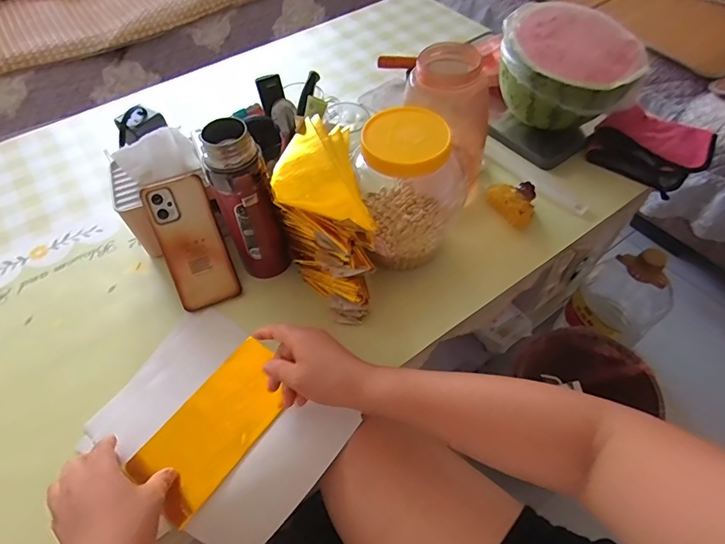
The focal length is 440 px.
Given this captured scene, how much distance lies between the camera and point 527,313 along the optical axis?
93.3 cm

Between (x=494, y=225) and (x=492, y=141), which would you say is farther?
(x=492, y=141)

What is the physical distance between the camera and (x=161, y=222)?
0.542 metres

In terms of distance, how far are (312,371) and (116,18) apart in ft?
4.092

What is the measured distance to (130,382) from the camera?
0.517 meters

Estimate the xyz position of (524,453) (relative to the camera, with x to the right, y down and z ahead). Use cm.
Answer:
(13.9, 15.6, 37.4)

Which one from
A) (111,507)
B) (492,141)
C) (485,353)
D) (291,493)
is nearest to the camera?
(111,507)

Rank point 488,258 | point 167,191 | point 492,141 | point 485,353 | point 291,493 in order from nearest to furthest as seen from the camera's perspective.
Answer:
point 291,493 < point 167,191 < point 488,258 < point 492,141 < point 485,353

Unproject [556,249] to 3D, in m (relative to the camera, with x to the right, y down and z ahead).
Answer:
(0.273, -0.032, 0.615)

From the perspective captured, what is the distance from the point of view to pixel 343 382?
41.9 centimetres

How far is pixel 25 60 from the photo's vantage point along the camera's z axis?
1.076 meters

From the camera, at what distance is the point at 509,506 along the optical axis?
479mm

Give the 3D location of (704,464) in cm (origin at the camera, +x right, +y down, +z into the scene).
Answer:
(21.8, 12.3, 27.8)

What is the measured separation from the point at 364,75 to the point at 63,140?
0.569m

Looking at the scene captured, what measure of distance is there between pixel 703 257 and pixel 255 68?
1191mm

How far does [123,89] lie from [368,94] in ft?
2.600

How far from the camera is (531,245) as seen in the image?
2.018 feet

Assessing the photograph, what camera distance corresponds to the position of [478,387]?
0.393 meters

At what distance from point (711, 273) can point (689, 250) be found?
3.12 inches

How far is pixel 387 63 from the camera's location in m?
0.829

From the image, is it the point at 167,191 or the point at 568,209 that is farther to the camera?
the point at 568,209

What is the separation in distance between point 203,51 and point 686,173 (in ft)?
4.111

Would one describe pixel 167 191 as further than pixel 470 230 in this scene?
No
